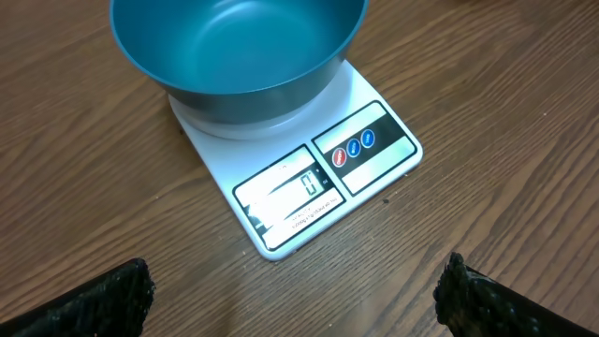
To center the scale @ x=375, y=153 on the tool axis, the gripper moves 6.0 cm right and 2.3 cm down.
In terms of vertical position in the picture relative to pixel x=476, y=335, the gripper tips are further up.
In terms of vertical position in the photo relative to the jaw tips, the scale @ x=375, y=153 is further up.
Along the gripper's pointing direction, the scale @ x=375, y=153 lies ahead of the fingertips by 15.2 cm.
